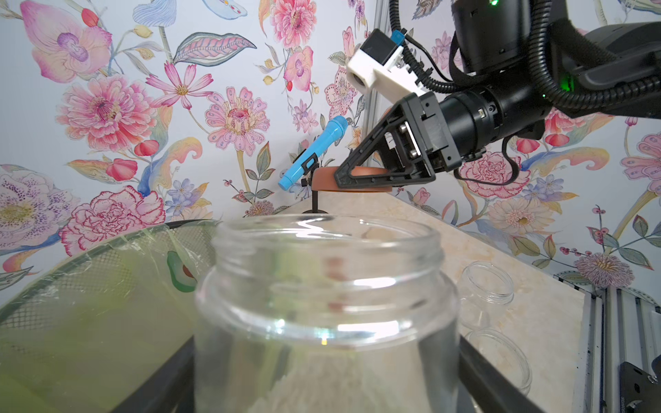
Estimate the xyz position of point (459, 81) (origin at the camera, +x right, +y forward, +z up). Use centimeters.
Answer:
(12.3, 21.7, 10.5)

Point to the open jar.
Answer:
[322,286]

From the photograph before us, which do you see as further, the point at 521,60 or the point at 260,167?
the point at 260,167

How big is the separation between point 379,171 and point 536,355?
19.58 inches

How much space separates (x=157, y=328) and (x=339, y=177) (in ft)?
0.870

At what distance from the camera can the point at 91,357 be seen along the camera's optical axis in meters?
0.225

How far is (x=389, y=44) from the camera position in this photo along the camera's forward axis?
0.216 meters

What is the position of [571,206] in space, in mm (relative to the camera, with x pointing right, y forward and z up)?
(585, 554, -12)

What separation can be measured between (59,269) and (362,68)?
32.9cm

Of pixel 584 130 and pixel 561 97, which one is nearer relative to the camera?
pixel 561 97

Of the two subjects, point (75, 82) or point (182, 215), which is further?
point (182, 215)

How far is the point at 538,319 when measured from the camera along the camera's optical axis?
0.478 m

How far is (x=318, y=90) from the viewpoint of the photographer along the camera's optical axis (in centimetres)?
66.0

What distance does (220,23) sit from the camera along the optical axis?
1.429 feet

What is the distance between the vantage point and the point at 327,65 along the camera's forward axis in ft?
2.130

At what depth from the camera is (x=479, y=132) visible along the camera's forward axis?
20.1cm

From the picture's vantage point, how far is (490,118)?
0.199 m

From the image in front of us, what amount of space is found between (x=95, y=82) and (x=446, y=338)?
524mm
